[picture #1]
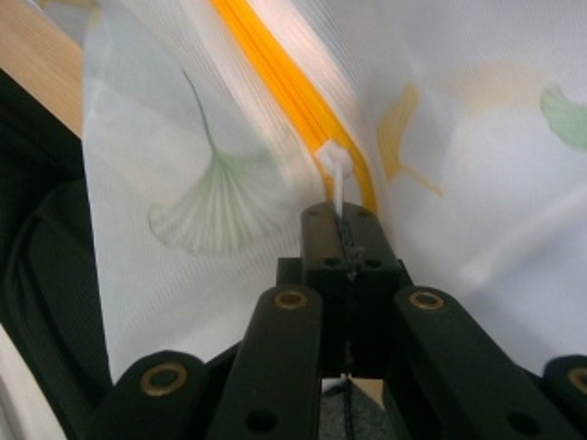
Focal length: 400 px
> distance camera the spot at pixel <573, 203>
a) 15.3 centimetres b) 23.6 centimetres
a
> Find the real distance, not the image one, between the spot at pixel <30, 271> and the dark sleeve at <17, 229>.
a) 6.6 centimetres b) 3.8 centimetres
b
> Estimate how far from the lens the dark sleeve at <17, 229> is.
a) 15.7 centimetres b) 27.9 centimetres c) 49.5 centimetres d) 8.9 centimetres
b
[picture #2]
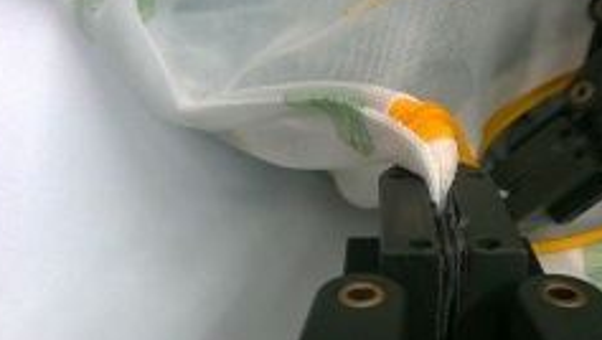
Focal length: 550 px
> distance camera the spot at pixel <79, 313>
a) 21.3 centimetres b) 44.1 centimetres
a
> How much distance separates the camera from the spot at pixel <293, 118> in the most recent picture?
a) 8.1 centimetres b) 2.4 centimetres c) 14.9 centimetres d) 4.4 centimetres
c
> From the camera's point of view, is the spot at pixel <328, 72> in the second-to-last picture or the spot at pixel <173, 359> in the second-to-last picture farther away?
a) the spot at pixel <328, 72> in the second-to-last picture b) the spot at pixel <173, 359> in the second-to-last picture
a
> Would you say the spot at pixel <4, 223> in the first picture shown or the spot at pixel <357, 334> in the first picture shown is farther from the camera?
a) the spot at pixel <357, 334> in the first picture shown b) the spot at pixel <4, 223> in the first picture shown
b
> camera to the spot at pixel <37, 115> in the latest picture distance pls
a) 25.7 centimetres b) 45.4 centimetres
a
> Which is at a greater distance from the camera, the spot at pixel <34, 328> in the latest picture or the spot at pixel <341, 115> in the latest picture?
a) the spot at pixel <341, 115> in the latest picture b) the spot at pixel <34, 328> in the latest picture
b
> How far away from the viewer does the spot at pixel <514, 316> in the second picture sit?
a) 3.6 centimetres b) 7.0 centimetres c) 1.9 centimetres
b
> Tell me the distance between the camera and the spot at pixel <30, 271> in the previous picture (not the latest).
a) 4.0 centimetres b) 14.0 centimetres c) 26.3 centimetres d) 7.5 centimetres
c
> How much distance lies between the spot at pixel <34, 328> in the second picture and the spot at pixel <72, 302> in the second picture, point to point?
1.5 centimetres
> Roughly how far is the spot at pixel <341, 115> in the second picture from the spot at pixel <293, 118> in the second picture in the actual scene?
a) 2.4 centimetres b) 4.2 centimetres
a
